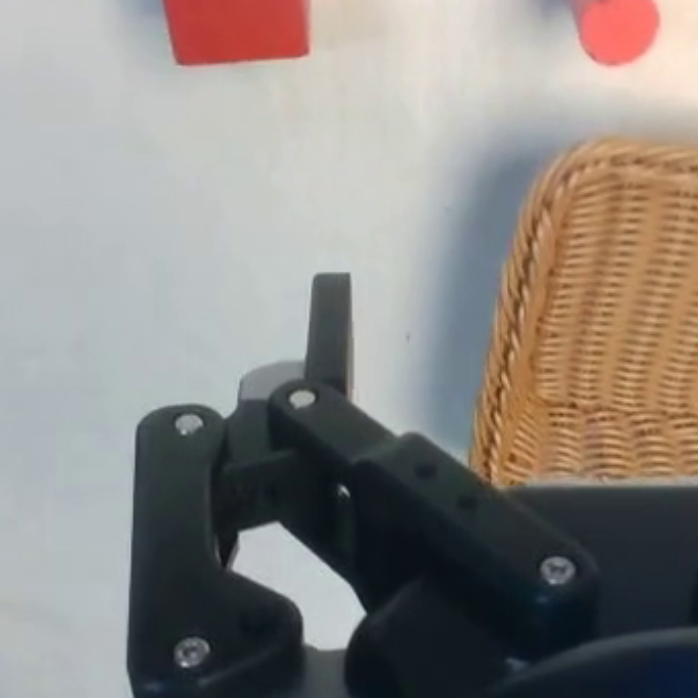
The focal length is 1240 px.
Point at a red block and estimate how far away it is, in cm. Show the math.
Pixel: (232, 11)
Edge pixels: (166, 13), (308, 13)
Apparent span = 308 - 166 = 142 px
True span ≈ 4.9 cm
Depth = focal length · true span / apparent span = 1240 · 4.9 / 142 = 42.8 cm
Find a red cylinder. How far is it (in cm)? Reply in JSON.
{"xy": [613, 7], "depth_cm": 43.4}
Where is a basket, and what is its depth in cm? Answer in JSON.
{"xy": [653, 263], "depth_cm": 56.6}
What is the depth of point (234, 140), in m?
0.525
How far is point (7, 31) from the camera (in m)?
0.492
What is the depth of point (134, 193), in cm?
54.0
